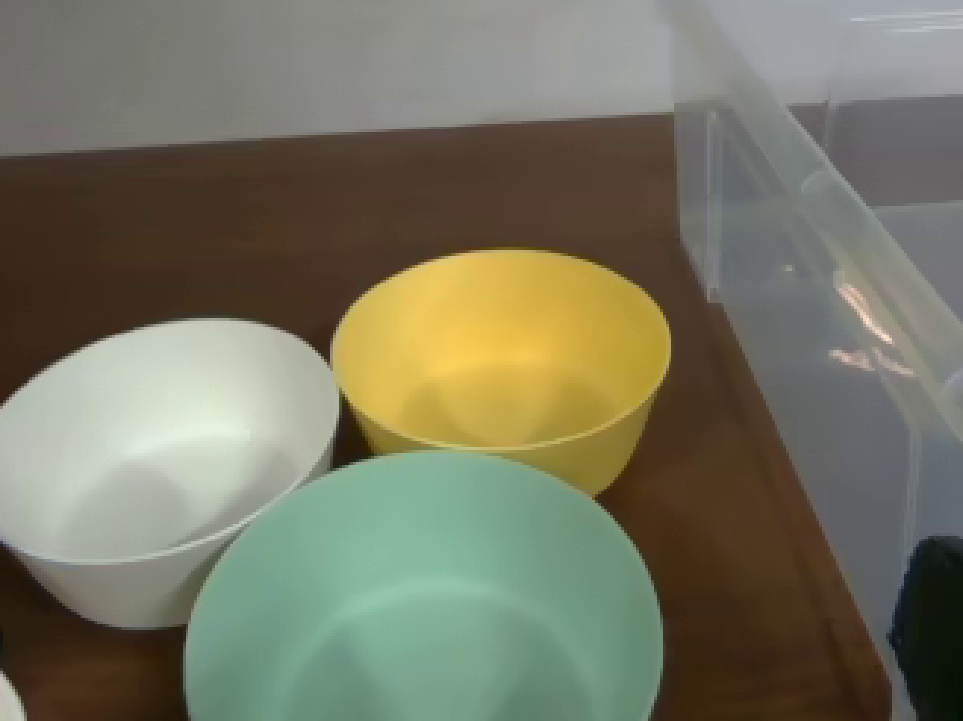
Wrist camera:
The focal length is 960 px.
If the end effector wanted to touch the teal bowl @ (428, 619), how should it shift along each of its own axes?
[1] left by 0.007 meters; down by 0.154 meters; forward by 0.140 meters
[2] left by 0.007 meters; up by 0.154 meters; forward by 0.140 meters
1
How far should you strafe to line up with the white bowl @ (166, 431)?
[1] left by 0.110 meters
[2] right by 0.110 meters
1
Is the yellow bowl @ (505, 345) less than 0.2 meters away from the gripper tips or not?
[1] Yes
[2] No
2
